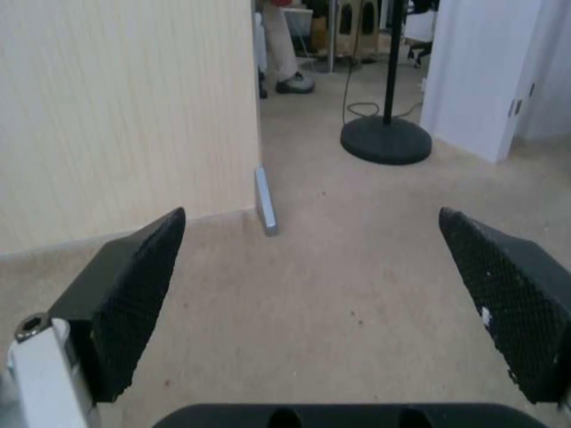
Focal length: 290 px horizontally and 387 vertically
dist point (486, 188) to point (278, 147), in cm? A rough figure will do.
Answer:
roughly 85 cm
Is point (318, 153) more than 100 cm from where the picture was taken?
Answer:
yes
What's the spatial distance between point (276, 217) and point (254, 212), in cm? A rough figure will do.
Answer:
roughly 8 cm
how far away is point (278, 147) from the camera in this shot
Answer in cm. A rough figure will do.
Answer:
roughly 137 cm
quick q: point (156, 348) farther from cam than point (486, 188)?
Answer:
no
